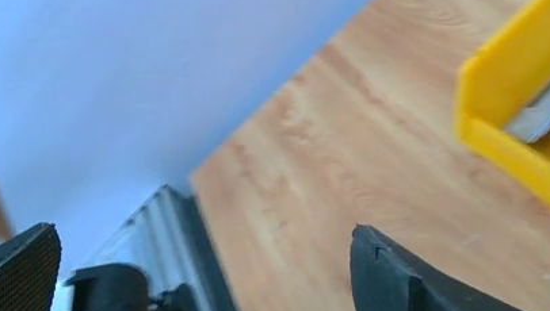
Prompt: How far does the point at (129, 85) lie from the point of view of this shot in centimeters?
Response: roughly 75.7 centimeters

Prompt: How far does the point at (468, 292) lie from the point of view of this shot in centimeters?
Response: roughly 10.2 centimeters

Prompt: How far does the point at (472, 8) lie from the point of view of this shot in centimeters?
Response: roughly 63.5 centimeters

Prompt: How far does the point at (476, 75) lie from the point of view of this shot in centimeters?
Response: roughly 47.5 centimeters

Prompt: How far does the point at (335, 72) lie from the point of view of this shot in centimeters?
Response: roughly 73.3 centimeters

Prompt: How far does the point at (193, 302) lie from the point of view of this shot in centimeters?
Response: roughly 64.7 centimeters

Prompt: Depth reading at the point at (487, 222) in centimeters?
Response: roughly 47.3 centimeters

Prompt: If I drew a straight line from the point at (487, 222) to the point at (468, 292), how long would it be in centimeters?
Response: roughly 39.6 centimeters

